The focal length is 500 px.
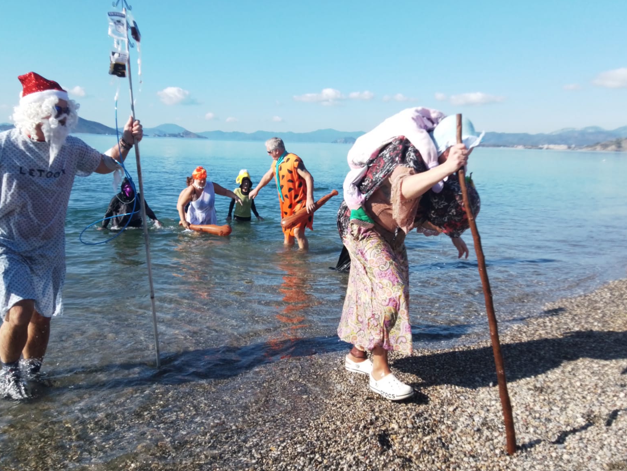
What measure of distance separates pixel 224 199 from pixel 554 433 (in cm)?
1836

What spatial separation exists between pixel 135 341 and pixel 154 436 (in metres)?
1.90

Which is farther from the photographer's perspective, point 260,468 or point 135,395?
point 135,395

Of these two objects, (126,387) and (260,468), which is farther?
(126,387)

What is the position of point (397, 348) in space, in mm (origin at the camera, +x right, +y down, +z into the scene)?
(582, 781, 3477)

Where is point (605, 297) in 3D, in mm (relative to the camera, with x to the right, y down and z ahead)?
(3864, 816, 6583)

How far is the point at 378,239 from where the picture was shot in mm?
3492

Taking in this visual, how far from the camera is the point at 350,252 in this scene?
3769 millimetres

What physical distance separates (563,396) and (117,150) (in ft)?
12.6

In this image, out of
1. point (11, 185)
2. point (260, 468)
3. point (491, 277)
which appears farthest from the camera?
point (491, 277)

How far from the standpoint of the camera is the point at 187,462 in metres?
3.02

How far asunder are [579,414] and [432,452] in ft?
3.75

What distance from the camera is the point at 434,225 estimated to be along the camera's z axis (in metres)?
3.39

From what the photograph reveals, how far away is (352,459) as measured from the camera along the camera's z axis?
289 cm

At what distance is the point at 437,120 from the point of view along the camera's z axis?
3.24m

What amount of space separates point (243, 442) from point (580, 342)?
134 inches

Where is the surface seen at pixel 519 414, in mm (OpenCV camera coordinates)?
(1361, 1182, 3331)

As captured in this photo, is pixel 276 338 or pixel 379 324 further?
pixel 276 338

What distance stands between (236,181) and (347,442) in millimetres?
9756

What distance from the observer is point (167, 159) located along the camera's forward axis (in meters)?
45.3

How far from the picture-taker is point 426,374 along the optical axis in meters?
4.04

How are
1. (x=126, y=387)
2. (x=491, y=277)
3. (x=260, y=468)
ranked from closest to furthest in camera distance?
(x=260, y=468) → (x=126, y=387) → (x=491, y=277)

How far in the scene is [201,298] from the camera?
259 inches
